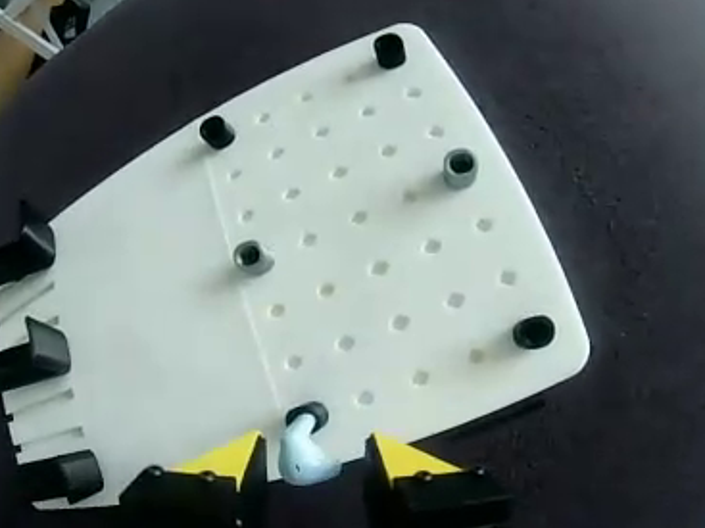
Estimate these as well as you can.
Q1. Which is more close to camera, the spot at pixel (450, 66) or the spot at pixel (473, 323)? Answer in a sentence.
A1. The spot at pixel (473, 323) is closer to the camera.

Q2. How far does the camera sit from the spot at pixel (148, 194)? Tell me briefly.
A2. 171 mm.

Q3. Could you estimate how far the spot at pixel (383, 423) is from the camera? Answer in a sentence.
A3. It's roughly 131 mm from the lens.

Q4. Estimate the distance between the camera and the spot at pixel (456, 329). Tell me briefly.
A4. Roughly 133 mm from the viewpoint.

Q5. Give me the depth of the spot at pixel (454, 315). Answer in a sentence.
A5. It's about 134 mm away.

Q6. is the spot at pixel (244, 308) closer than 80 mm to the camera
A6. no

